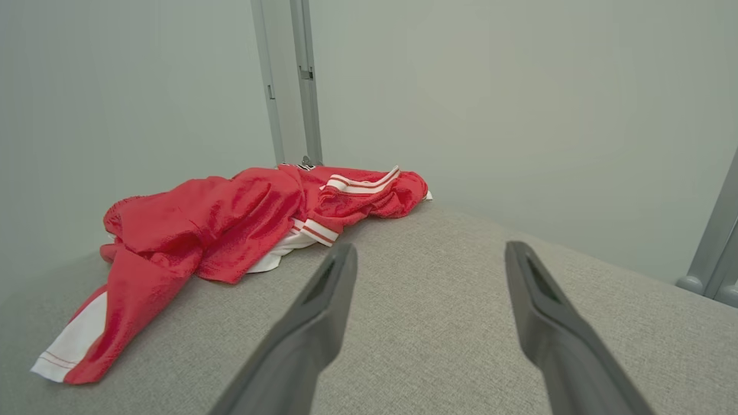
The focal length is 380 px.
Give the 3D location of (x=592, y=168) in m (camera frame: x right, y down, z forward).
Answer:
(0.384, -0.068, 0.607)

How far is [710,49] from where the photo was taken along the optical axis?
17.88 inches

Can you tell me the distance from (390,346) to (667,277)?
1.847ft

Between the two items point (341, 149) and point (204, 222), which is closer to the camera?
point (204, 222)

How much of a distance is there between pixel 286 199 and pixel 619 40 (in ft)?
1.76

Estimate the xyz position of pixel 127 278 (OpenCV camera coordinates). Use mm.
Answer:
(-194, 58, 325)

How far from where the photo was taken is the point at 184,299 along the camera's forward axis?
0.36 metres

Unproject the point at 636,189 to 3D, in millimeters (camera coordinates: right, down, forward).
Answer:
(437, -31, 567)

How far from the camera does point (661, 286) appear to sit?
33.9cm

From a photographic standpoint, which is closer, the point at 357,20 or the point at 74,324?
the point at 74,324

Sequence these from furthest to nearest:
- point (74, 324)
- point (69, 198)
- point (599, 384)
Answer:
point (69, 198), point (74, 324), point (599, 384)

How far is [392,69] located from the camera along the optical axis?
0.85 m

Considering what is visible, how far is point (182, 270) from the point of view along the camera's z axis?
0.35 metres

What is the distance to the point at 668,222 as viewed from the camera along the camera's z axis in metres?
0.55

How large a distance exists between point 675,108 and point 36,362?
772 mm

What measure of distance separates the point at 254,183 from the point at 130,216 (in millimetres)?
120

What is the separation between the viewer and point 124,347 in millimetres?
316

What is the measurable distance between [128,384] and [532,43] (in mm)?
696

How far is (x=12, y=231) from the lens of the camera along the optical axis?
0.73 metres

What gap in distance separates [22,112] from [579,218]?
99.4 centimetres

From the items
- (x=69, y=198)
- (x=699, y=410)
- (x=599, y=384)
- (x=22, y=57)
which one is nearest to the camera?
(x=599, y=384)

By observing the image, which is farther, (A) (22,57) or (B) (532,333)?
(A) (22,57)

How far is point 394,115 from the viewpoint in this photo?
887 millimetres
